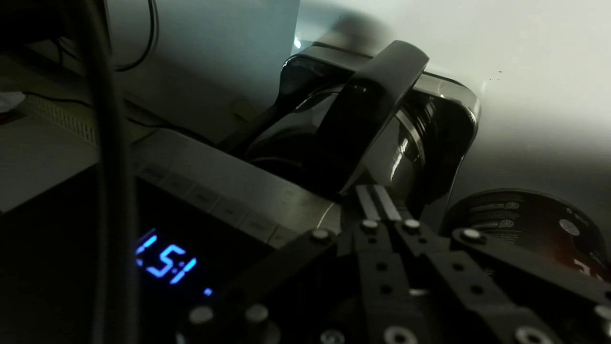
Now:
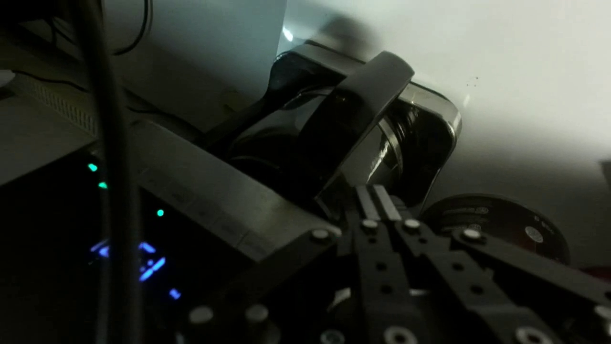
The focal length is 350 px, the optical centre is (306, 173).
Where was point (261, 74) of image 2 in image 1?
[270, 81]
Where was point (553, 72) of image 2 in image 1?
[580, 56]
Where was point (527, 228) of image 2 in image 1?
[561, 221]
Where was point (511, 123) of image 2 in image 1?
[537, 113]
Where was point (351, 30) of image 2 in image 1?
[360, 28]
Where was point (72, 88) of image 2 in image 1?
[82, 106]
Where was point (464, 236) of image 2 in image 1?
on the gripper
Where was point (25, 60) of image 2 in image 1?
[34, 82]
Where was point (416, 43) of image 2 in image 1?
[431, 36]
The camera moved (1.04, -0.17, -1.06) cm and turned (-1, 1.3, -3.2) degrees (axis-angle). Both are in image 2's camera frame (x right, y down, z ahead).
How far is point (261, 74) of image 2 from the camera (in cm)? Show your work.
Match in image 1: (270, 81)
Lens distortion: small
With the camera's turn undone = (270, 81) rotated by (1, -1.3, 3.2) degrees = (267, 72)
Parallax in x = 267 - 261 = 6 px, too small to triangulate
Estimated depth: about 61.2 cm
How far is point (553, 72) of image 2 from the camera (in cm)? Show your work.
Match in image 1: (580, 56)
Lens distortion: small
With the camera's turn undone = (580, 56) rotated by (1, -1.3, 3.2) degrees = (575, 66)
Parallax in x = 575 - 553 = 22 px
Pixels from centre = 575 - 306 = 269 px
Depth = (focal length * move right - pixels from centre * move ahead) / parallax = (350 * 1.04 - 269 * (-1.06)) / 22 = (364 - (-285.14)) / 22 = 649.14 / 22 = 29.5 cm
